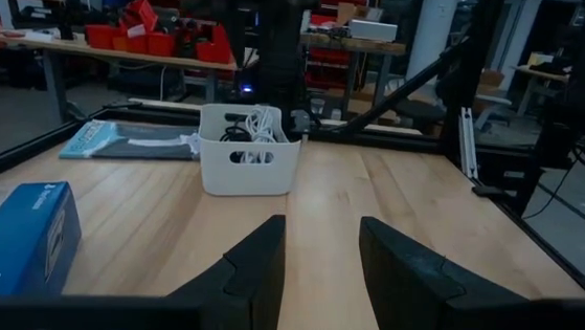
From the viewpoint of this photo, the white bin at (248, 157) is 1.5 ft away.
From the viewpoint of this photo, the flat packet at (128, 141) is 1.9 ft away.
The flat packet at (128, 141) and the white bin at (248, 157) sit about 0.9 ft from each other.
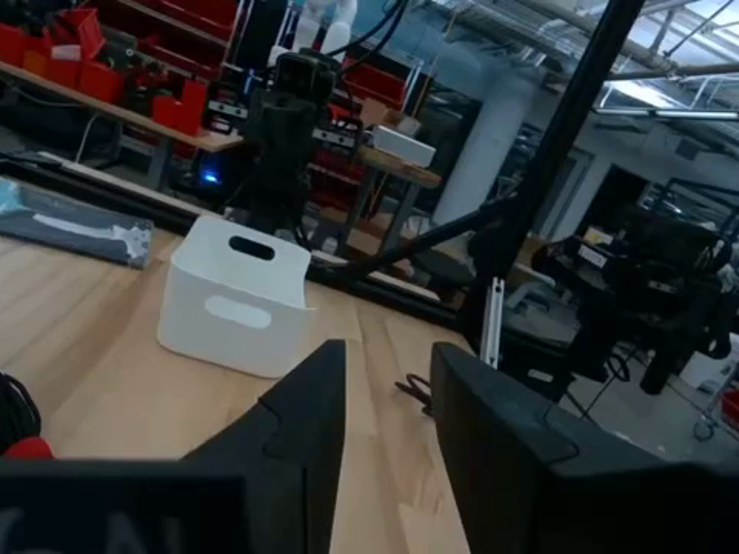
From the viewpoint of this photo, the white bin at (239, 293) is 1.4 ft away.
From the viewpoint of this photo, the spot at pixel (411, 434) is 1.6 ft away.
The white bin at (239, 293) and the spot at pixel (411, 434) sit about 0.7 ft from each other.
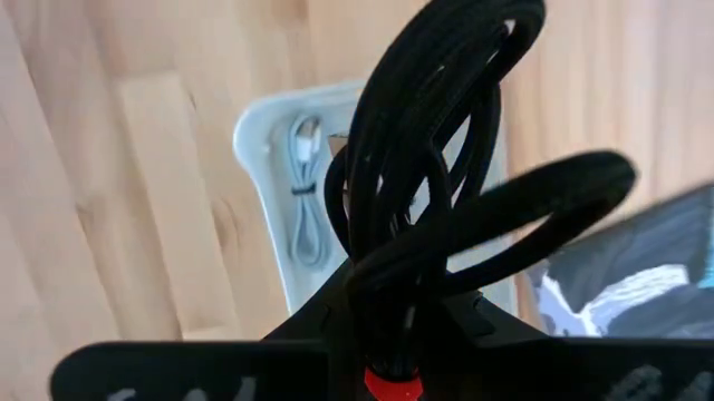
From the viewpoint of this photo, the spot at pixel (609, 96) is 0.9 ft away.
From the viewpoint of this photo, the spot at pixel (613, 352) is 0.1 ft away.
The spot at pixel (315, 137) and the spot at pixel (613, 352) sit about 0.8 ft from each other.
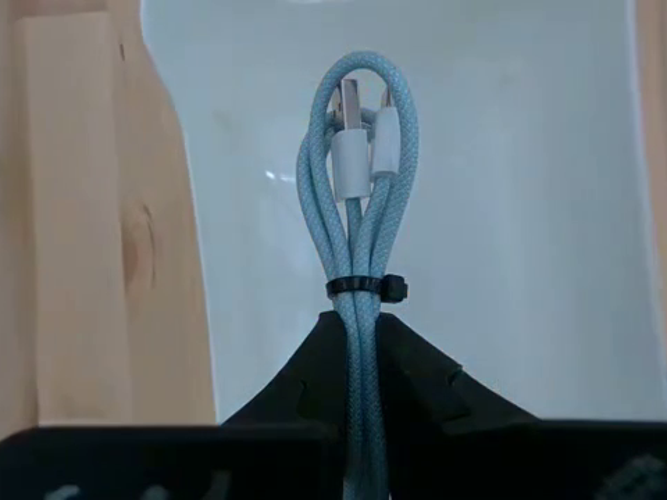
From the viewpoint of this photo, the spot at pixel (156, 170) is 0.7 ft away.
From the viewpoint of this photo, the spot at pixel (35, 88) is 0.7 ft away.
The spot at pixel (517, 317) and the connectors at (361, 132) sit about 0.5 ft from each other.
